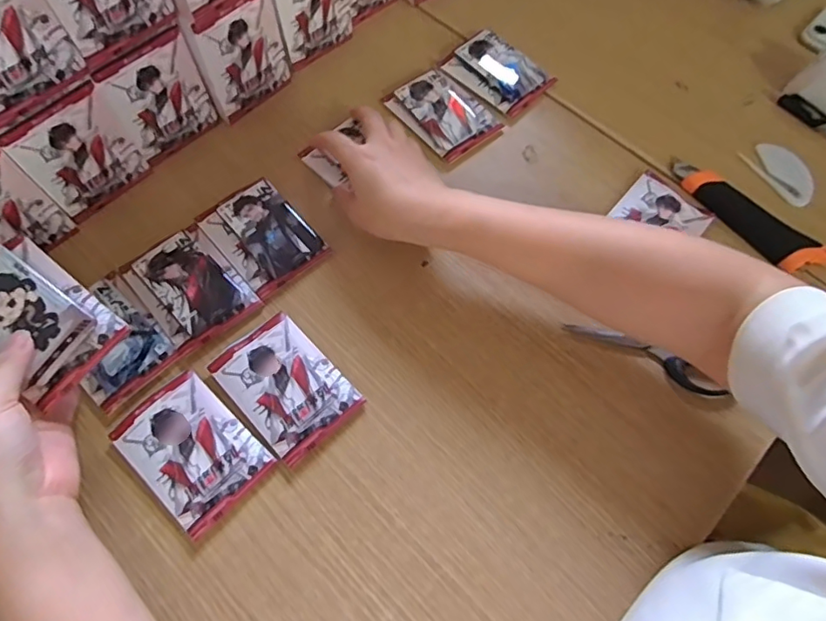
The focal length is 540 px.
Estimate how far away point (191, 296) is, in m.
0.427
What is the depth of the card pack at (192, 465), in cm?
38.9
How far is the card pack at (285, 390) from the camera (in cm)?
40.9
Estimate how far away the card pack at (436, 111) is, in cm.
51.7
